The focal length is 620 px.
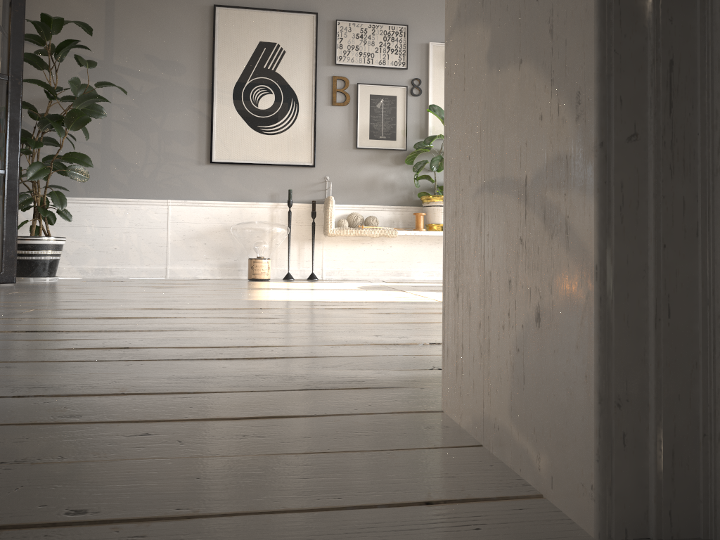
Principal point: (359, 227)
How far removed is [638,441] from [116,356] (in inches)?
43.5

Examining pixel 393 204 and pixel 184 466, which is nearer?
pixel 184 466

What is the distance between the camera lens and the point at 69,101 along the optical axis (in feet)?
13.9

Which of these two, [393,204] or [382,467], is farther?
[393,204]

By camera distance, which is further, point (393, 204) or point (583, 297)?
point (393, 204)

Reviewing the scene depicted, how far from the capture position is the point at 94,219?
4.64 meters

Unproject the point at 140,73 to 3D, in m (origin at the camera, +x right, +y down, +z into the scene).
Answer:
(-1.67, -1.17, 4.73)

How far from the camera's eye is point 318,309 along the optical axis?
2421 millimetres

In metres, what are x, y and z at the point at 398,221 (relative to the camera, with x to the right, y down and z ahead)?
(0.31, -0.05, 5.03)

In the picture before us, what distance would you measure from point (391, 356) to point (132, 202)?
149 inches

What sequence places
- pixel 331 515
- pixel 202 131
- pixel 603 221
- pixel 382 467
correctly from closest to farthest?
pixel 603 221
pixel 331 515
pixel 382 467
pixel 202 131

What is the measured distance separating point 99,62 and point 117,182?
91cm

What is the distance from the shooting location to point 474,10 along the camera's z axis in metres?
0.81

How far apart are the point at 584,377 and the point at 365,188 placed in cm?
450

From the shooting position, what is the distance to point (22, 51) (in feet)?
12.1

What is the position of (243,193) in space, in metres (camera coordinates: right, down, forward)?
(-0.90, -0.26, 4.84)

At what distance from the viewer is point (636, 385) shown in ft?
1.67

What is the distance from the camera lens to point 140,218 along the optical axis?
4.70 metres

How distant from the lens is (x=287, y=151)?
4880mm

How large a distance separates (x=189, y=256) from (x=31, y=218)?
1164 mm

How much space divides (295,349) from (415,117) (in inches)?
153

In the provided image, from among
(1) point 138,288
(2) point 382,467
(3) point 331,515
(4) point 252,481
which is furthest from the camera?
(1) point 138,288

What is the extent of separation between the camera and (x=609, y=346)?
1.68 ft
